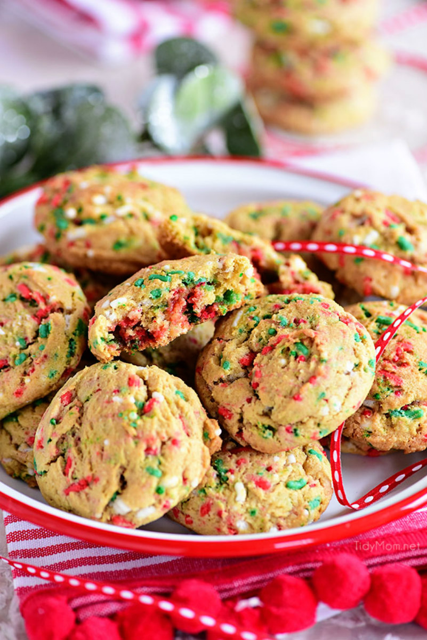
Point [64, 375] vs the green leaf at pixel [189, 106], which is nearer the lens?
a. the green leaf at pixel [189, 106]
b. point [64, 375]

b.

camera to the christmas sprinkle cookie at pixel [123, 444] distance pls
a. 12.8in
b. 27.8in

a.

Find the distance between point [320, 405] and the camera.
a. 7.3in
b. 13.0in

b.

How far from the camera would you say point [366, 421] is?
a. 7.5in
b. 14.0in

b.

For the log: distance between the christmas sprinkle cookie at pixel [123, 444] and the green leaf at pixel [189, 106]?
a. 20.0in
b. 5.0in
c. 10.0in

c.

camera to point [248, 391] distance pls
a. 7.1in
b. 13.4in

b.

